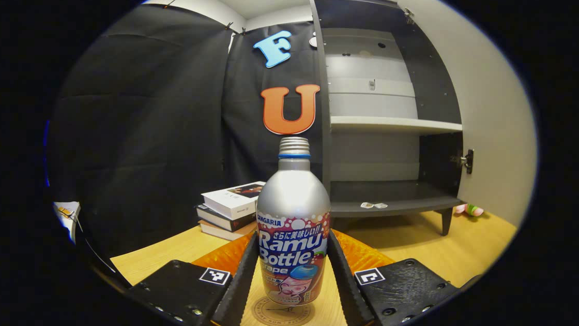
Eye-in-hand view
1. Which one is farther, camera-wise: the spot at (298, 178) or the spot at (256, 108)?
The spot at (256, 108).
2. Length of the straight line joining the spot at (256, 108) and the spot at (263, 59)? (in metres)
0.407 metres.
3. Distance from camera: which is greater, the spot at (169, 204) or the spot at (210, 110)?
The spot at (210, 110).
